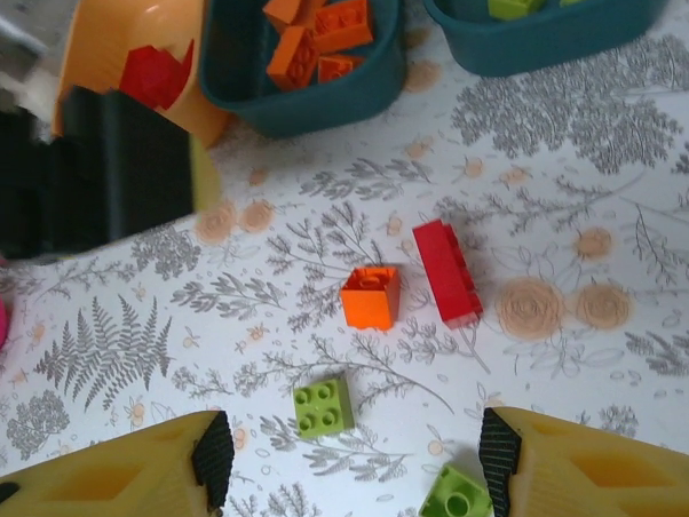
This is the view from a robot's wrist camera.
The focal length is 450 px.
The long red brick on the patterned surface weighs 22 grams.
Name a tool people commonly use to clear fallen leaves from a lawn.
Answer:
A rake
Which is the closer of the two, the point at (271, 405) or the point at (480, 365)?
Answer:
point at (480, 365)
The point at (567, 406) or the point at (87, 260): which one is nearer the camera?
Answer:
point at (567, 406)
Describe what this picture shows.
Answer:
A gripper is held over a white surface with a plant pattern, where a few colourful toy bricks lie near bins holding more bricks.
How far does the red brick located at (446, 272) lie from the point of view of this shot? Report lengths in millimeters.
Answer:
267
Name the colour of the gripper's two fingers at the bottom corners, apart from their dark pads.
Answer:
Yellow
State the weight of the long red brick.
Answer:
The long red brick weighs 22 grams.
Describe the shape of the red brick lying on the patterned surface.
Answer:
It is a long, narrow rectangular block with studs along one side.
